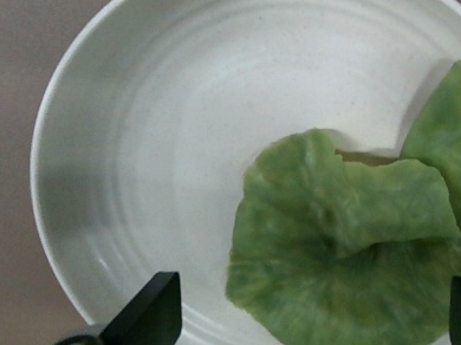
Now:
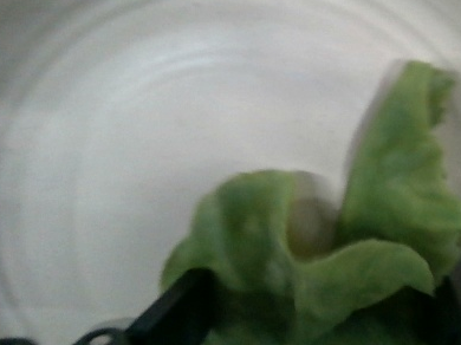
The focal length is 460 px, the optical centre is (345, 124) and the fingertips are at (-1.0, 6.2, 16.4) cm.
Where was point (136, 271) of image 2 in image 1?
[219, 216]
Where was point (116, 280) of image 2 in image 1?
[205, 222]
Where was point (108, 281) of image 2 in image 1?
[199, 223]
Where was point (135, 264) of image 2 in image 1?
[219, 210]
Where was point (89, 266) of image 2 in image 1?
[184, 210]
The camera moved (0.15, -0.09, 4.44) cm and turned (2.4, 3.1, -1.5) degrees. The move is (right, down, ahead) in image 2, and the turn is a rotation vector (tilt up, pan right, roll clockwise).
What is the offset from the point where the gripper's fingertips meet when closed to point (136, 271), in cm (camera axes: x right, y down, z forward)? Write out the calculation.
Match in image 1: (219, 216)
Lens distortion: small
With the camera's turn undone = (219, 216) rotated by (-2.4, -3.1, 1.5) degrees = (188, 234)
Disparity in x = 188 - 136 = 52 px
Pixels from centre = 188 - 345 = -157 px
Depth = (focal length * move right - pixels from centre * move ahead) / disparity = (460 * 0.15 - (-157) * 4.44) / 52 = (69 - (-697.08)) / 52 = 766.08 / 52 = 14.7 cm
Right of the camera = (x - centre x) * depth / focal length = (136 - 345) * 14.7 / 460 = -6.7 cm
Down from the camera = (y - centre y) * depth / focal length = (271 - 124) * 14.7 / 460 = 4.7 cm
From the fingertips = (right, down, depth) - fingertips = (-6.7, 4.7, 14.7) - (-1.0, 6.2, 16.4) = (-5.7, -1.5, -1.7) cm
Between the fingers? no
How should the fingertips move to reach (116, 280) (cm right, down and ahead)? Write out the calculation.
Match in image 1: (205, 222)
Lens distortion: small
With the camera's turn undone = (205, 222) rotated by (-2.4, -3.1, 1.5) degrees = (173, 240)
Disparity in x = 173 - 116 = 57 px
Pixels from centre = 173 - 345 = -172 px
Depth = (focal length * move right - pixels from centre * move ahead) / disparity = (460 * 0.15 - (-172) * 4.44) / 57 = (69 - (-763.68)) / 57 = 832.68 / 57 = 14.6 cm
Right of the camera = (x - centre x) * depth / focal length = (116 - 345) * 14.6 / 460 = -7.3 cm
Down from the camera = (y - centre y) * depth / focal length = (280 - 124) * 14.6 / 460 = 5.0 cm
From the fingertips = (right, down, depth) - fingertips = (-7.3, 5.0, 14.6) - (-1.0, 6.2, 16.4) = (-6.3, -1.2, -1.8) cm
Between the fingers? no
